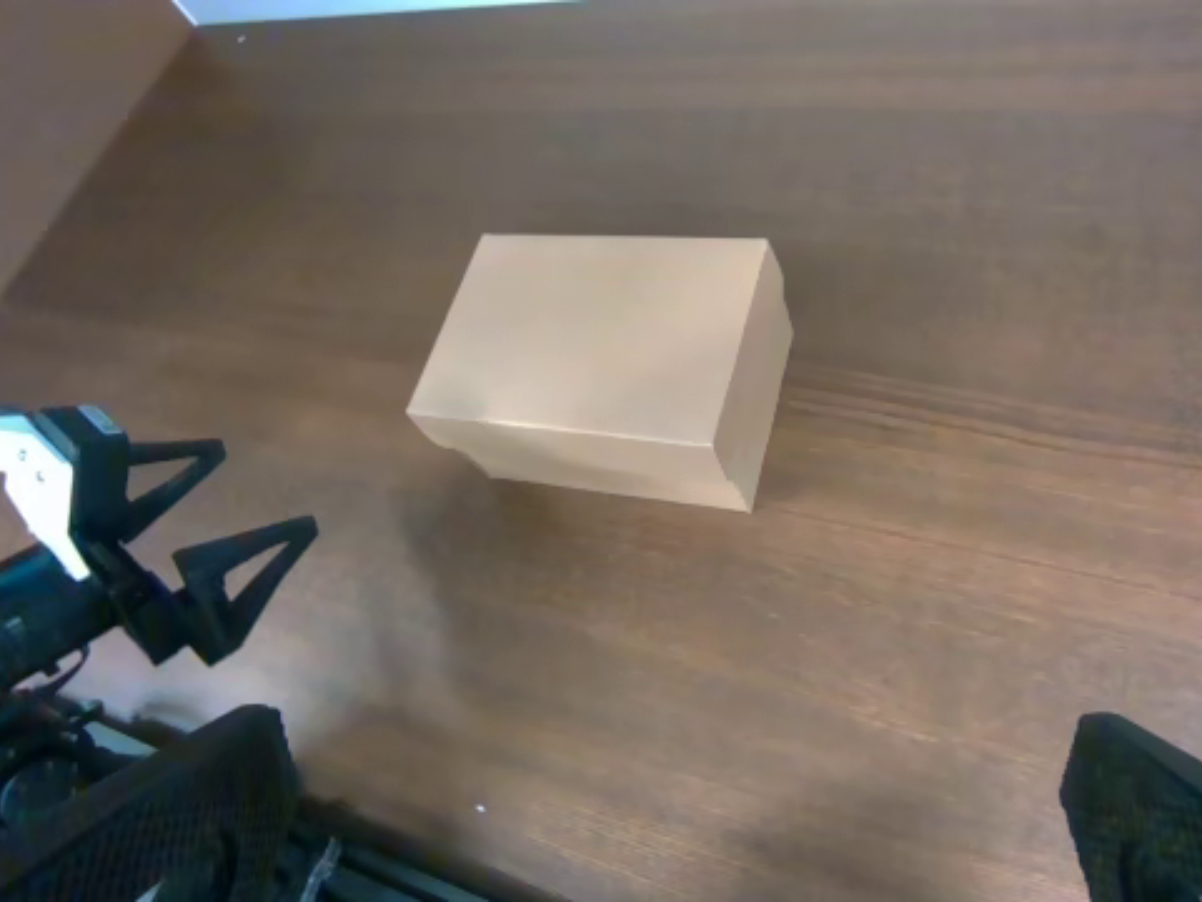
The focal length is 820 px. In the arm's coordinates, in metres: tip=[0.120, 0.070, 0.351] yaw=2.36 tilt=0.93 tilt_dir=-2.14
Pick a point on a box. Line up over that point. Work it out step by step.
Box: at (594, 347)
Where the gripper would land: (878, 835)
Offset right in the image ≈ -0.127 m
Offset up in the image ≈ 0.250 m
Image right, in the arm's axes = (cos(yaw), sin(yaw)) = (cos(2.36), sin(2.36)) = (-0.710, 0.704)
Image up, in the arm's axes = (-sin(yaw), cos(yaw)) = (-0.704, -0.710)
Move = offset right × image right + offset up × image up = -0.127 × (-0.710, 0.704) + 0.250 × (-0.704, -0.710) = (-0.086, -0.267) m
Goal = tip + move = (0.120, 0.070) + (-0.086, -0.267) = (0.034, -0.197) m
Length of the move = √((-0.086)² + (-0.267)²) = 0.281 m
Lined up to begin with (within 0.02 m)? 0.281 ≥ 0.02, so no
